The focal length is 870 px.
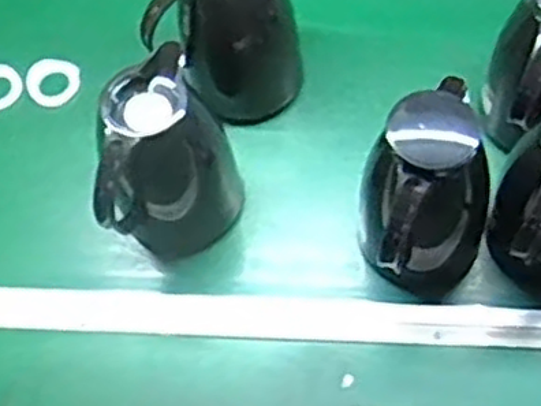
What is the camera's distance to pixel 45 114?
1.064m

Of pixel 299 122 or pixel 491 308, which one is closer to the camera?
pixel 491 308

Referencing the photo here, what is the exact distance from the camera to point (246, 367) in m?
0.866

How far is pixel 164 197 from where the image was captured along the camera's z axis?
865mm

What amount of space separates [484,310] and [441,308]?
1.70 inches

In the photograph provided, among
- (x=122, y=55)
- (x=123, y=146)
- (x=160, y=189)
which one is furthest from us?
(x=122, y=55)

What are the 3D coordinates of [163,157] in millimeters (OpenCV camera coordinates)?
(-100, -42, 834)

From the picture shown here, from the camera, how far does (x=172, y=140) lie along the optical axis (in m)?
0.822

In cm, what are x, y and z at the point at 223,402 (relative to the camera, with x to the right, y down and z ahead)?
(-4.5, 19.3, 85.7)

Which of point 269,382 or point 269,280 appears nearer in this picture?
point 269,382

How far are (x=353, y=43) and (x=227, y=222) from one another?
27.4cm

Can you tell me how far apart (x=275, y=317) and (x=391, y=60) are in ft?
1.158

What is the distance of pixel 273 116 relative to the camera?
39.87 inches

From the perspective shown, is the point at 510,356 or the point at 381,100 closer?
the point at 510,356

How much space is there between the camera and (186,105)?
32.36 inches

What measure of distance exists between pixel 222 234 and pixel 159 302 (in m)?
0.108

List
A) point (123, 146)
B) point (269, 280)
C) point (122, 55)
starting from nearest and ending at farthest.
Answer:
point (123, 146)
point (269, 280)
point (122, 55)

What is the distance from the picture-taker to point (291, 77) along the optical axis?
1.008m

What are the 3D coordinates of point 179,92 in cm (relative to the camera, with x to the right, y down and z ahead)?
(-8.3, -10.2, 81.5)

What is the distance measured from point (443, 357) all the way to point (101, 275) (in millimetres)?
390

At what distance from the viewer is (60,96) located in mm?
1057

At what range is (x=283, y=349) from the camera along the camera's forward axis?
0.872m

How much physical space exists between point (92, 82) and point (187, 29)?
174 millimetres
